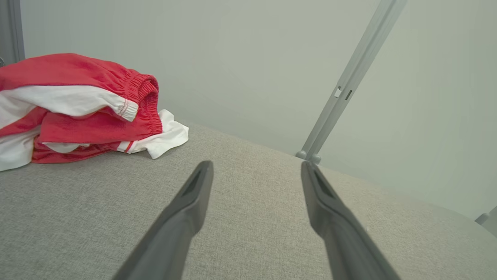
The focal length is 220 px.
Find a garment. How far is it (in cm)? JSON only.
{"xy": [59, 108], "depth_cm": 20.6}
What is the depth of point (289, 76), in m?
0.664
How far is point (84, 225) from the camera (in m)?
0.197
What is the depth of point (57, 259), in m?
0.170
